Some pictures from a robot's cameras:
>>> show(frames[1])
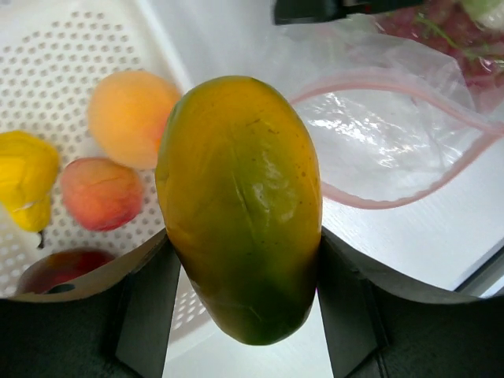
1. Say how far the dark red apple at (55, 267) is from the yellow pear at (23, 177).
Roughly 81 mm.
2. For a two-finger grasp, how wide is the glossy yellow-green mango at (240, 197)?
Roughly 57 mm.
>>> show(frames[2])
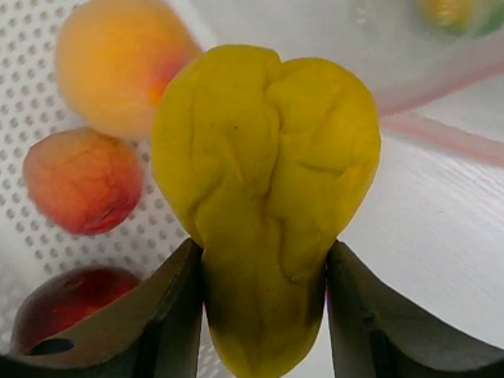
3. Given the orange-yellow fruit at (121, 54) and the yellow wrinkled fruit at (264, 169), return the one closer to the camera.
The yellow wrinkled fruit.
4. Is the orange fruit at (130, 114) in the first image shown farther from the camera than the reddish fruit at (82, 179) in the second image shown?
Nope.
